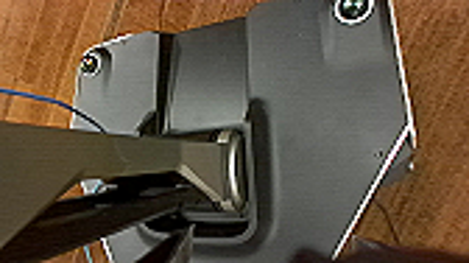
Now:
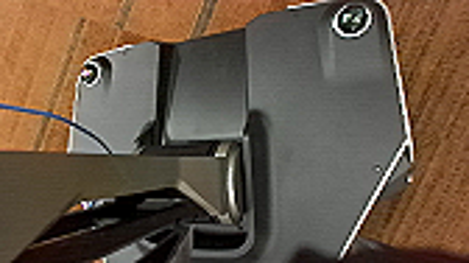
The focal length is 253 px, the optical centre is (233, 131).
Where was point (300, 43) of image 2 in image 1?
[301, 30]
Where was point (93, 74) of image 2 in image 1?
[93, 65]
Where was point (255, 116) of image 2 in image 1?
[256, 104]
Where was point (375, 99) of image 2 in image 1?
[377, 85]
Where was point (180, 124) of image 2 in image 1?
[181, 113]
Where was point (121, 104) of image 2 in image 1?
[121, 95]
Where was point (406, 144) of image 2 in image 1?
[408, 130]
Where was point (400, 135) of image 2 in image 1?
[402, 122]
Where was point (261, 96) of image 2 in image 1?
[261, 84]
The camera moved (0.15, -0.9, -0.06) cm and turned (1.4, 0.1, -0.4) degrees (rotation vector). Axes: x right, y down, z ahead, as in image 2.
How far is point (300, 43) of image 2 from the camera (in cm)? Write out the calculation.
Match in image 1: (301, 30)
Lens distortion: small
Without the rotation = (301, 30) rotated by (-1.4, -0.1, 0.4) degrees = (301, 38)
Disparity in y = 38 - 43 = -5 px, too small to triangulate
Depth by eye ≈ 42.0 cm
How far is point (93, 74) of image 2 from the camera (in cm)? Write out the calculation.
Match in image 1: (93, 65)
Lens distortion: small
Without the rotation = (93, 65) rotated by (-1.4, -0.1, 0.4) degrees = (94, 71)
Disparity in y = 71 - 74 = -3 px, too small to triangulate
Depth by eye ≈ 56.3 cm
